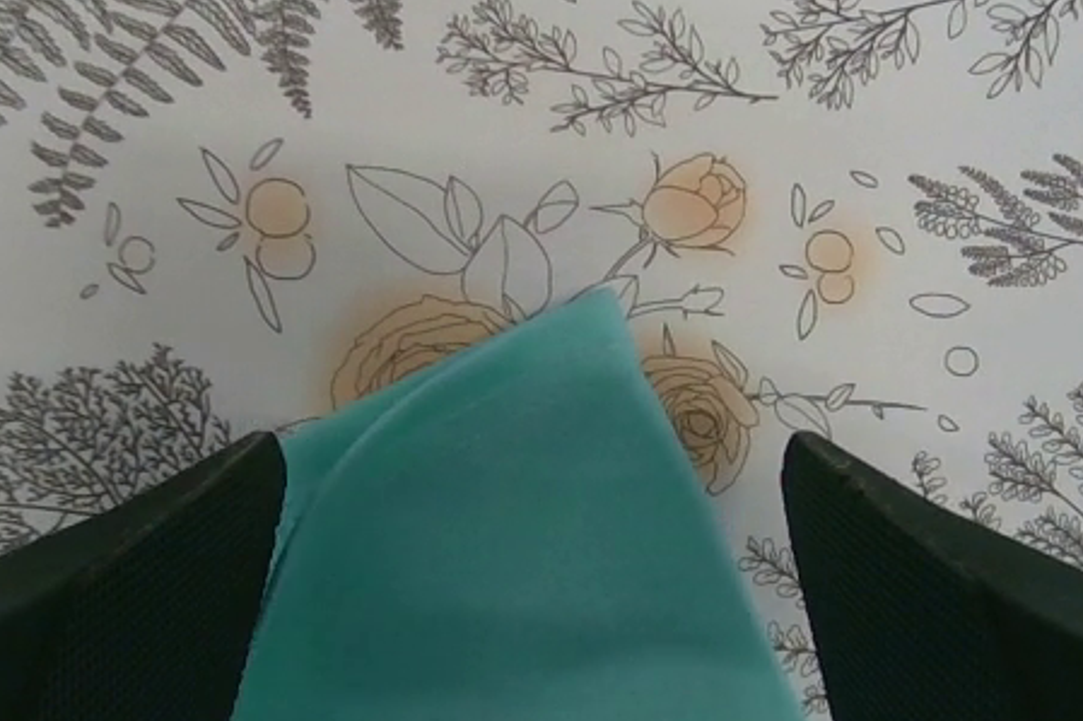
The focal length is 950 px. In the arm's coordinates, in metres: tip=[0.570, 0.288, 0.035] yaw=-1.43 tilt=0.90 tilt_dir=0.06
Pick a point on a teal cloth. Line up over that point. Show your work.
Teal cloth: at (514, 695)
Going straight down, the gripper lands at: (522, 447)
Offset right in the image ≈ -0.001 m
Offset up in the image ≈ -0.043 m
Image right, in the arm's axes = (cos(yaw), sin(yaw)) = (cos(-1.43), sin(-1.43)) = (0.140, -0.990)
Image up, in the arm's axes = (-sin(yaw), cos(yaw)) = (0.990, 0.140)
Move = offset right × image right + offset up × image up = -0.001 × (0.140, -0.990) + (-0.043) × (0.990, 0.140) = (-0.043, -0.005) m
New position = tip + move = (0.570, 0.288) + (-0.043, -0.005) = (0.527, 0.283) m
Length of the move = √((-0.043)² + (-0.005)²) = 0.043 m
Lined up before moving (within 0.02 m)? 0.043 ≥ 0.02, so no
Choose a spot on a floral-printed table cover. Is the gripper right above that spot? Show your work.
Floral-printed table cover: at (218, 80)
Going straight down, the gripper lands at: (522, 447)
Offset right in the image ≈ -0.052 m
Offset up in the image ≈ 0.062 m
Image right, in the arm's axes = (cos(yaw), sin(yaw)) = (cos(-1.43), sin(-1.43)) = (0.140, -0.990)
Image up, in the arm's axes = (-sin(yaw), cos(yaw)) = (0.990, 0.140)
Move = offset right × image right + offset up × image up = -0.052 × (0.140, -0.990) + 0.062 × (0.990, 0.140) = (0.054, 0.060) m
New position = tip + move = (0.570, 0.288) + (0.054, 0.060) = (0.624, 0.348) m
Length of the move = √(0.054² + 0.060²) = 0.081 m
Lined up (within 0.02 m)? 0.081 ≥ 0.02, so no
